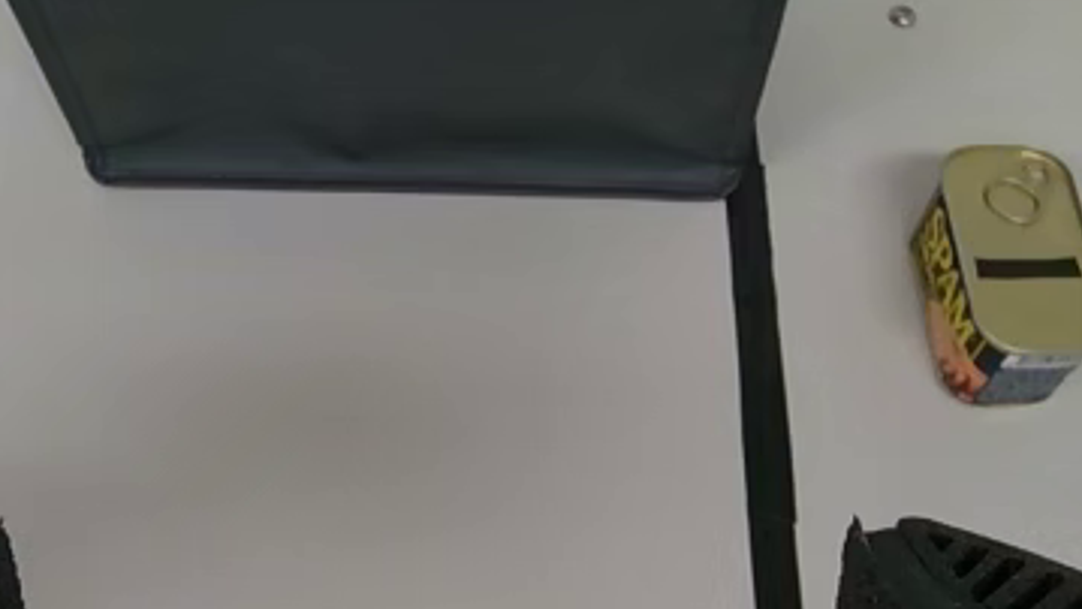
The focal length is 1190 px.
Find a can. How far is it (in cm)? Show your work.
Pixel: (1008, 263)
Opposite edges: (976, 149), (1039, 398)
Apparent span = √((1039 − 976)² + (398 − 149)²) = 257 px
True span ≈ 10.8 cm
Distance from the camera = focal length × true span ÷ apparent span = 1190 × 10.8 ÷ 257 = 50.0 cm
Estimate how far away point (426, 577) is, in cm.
46.2
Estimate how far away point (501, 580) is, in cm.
46.2
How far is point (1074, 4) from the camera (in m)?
0.599
